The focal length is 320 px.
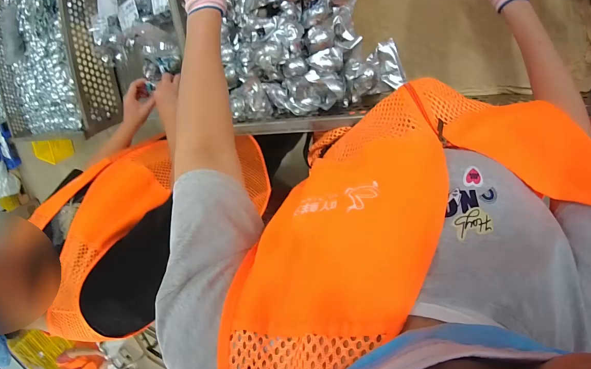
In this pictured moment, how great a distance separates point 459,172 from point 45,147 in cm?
289.2

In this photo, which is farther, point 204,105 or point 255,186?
point 255,186

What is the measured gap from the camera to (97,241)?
1.456 ft

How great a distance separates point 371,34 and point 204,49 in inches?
12.56

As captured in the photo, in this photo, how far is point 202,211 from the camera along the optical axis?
28.7 cm

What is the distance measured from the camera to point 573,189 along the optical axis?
0.225m

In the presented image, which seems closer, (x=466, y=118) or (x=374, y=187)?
(x=374, y=187)

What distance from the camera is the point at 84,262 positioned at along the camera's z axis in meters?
0.412

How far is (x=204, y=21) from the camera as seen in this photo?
1.243ft

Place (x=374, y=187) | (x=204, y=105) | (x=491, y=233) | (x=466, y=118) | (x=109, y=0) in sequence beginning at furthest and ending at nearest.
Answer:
(x=109, y=0) > (x=204, y=105) > (x=466, y=118) > (x=374, y=187) > (x=491, y=233)

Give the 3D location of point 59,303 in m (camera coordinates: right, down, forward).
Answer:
(-0.379, 0.214, 0.388)

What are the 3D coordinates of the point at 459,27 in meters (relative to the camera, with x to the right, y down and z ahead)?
(0.298, -0.265, 0.454)

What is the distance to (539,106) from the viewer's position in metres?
0.278

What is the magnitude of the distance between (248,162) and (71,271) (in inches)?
19.59

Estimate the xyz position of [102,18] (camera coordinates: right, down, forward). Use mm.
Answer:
(-485, -404, 601)

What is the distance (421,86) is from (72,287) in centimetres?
58.1

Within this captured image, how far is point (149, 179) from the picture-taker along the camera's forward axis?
21.35 inches

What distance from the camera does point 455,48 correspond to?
0.475 meters

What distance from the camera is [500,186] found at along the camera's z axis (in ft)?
0.771

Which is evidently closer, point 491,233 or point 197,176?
point 491,233

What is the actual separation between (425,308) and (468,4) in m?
0.514

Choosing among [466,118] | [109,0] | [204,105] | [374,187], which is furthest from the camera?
[109,0]

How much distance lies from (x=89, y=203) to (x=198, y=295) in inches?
16.15
